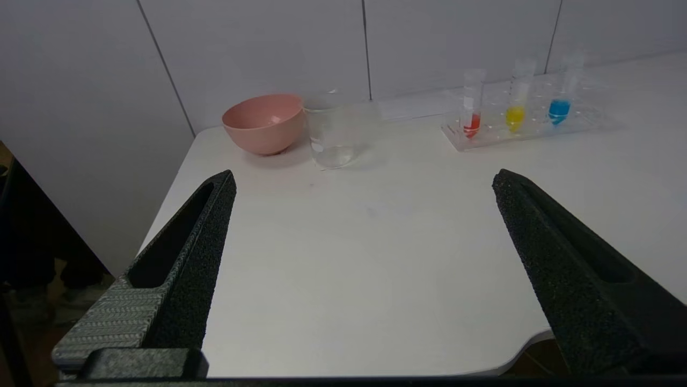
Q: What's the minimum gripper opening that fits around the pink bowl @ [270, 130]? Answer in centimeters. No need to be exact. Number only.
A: 13
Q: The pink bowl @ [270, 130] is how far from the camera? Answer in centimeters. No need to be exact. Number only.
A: 56
